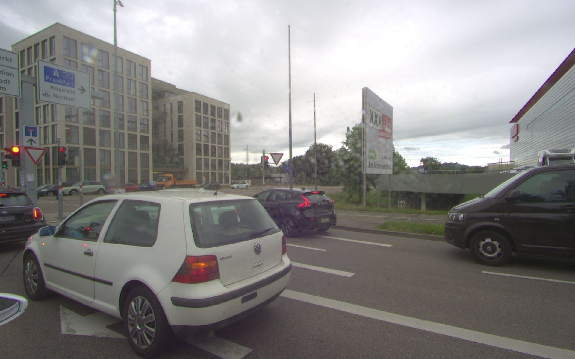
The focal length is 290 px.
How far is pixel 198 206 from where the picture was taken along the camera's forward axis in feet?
9.12

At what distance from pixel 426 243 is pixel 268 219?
20.0ft

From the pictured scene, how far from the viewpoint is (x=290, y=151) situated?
19.5 metres

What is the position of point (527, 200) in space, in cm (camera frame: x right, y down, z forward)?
(451, 27, 552)

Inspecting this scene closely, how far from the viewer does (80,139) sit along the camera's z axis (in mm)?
51061

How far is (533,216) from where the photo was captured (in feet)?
17.6

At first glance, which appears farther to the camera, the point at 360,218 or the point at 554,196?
the point at 360,218

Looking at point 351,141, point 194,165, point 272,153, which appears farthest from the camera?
point 194,165

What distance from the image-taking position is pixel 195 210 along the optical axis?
2782 mm

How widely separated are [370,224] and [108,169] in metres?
58.6

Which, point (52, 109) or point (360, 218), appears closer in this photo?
point (360, 218)

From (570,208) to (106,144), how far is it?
6408 centimetres

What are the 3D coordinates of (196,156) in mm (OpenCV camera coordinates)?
(-23162, -6875, 74556)

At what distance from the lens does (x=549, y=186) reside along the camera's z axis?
612 cm

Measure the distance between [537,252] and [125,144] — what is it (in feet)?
213

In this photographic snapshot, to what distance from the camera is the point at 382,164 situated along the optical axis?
676 inches

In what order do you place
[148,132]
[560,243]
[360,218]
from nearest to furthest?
[560,243]
[360,218]
[148,132]

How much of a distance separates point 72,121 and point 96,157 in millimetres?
6803

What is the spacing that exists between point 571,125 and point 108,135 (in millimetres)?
101265

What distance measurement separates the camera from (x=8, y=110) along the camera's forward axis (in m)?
58.4

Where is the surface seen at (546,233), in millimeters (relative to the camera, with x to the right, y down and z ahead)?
(4588, 829, 5212)

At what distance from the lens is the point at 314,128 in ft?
113

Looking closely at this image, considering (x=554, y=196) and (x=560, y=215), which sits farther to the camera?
(x=554, y=196)
